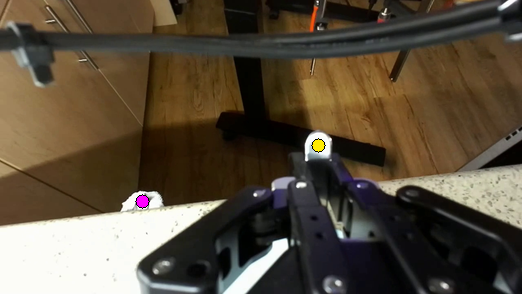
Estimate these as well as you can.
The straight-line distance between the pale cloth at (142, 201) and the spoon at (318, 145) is 26 cm.
